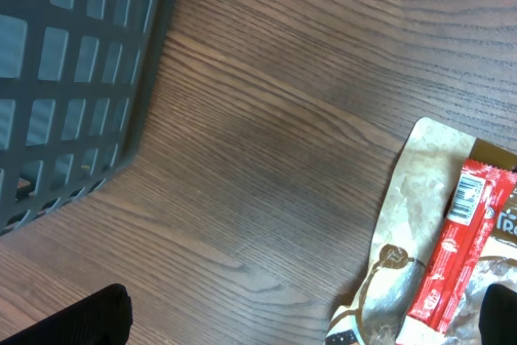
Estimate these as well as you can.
**Question:** How far ahead, along the approach direction, is the red stick pack located at column 463, row 246 from the gripper fingers? A rough figure will do.
**Answer:** 12 centimetres.

**Question:** How far are the gripper fingertips from the snack bag located at column 432, row 205? A rough figure will do.
**Answer:** 18 centimetres.

**Question:** Is the red stick pack located at column 463, row 246 to the gripper's left or to its right?
**Answer:** Right.

